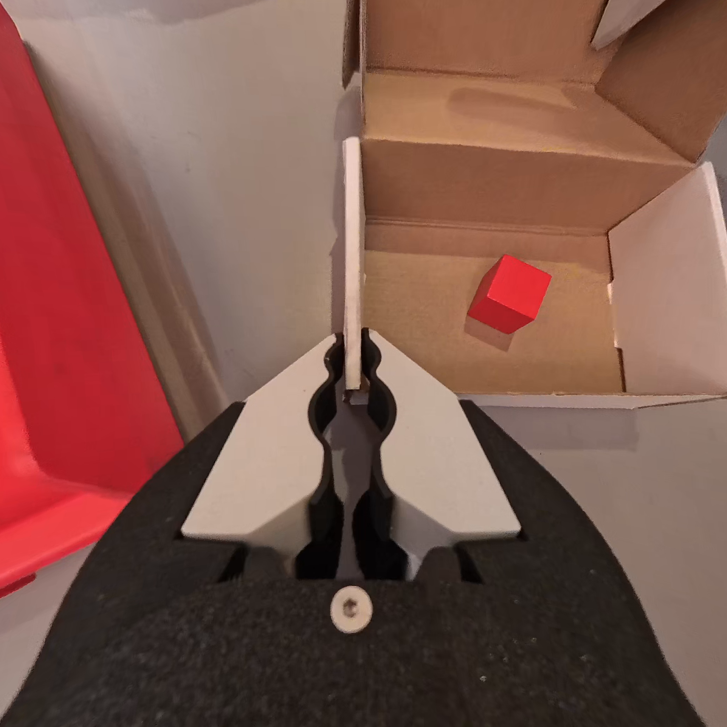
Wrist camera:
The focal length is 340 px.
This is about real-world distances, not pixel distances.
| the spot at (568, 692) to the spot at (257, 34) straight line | 0.309 metres |
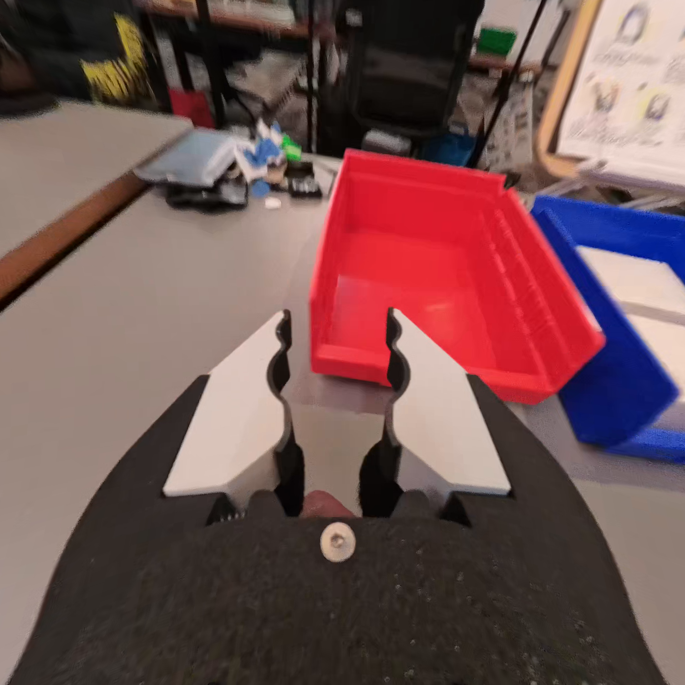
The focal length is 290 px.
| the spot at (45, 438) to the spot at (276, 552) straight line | 0.274 metres |
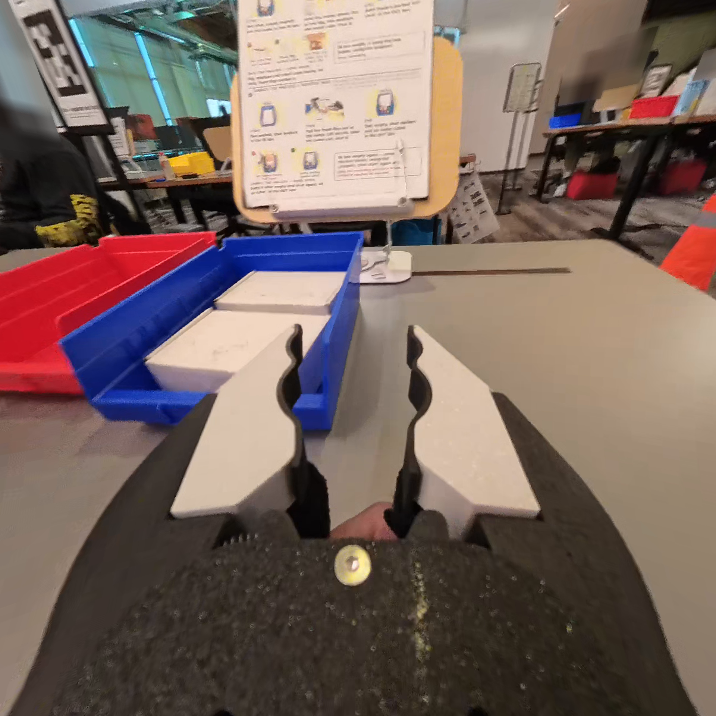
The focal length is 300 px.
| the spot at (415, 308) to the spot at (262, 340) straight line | 0.237 metres |
